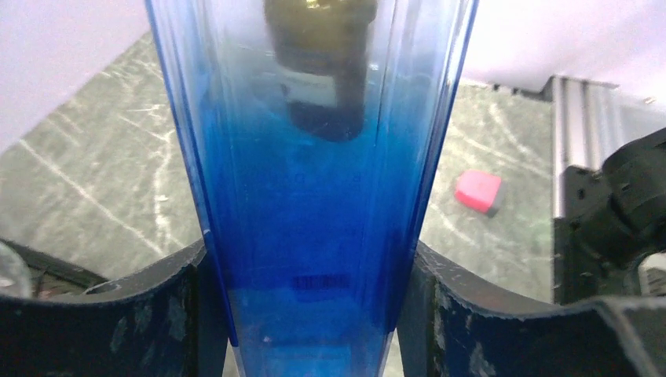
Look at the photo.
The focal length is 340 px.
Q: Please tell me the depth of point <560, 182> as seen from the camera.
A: 42.2 centimeters.
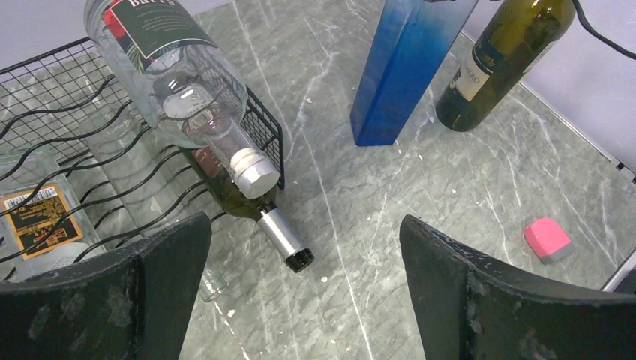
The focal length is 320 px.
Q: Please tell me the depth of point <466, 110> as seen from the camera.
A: 46.1 centimeters.
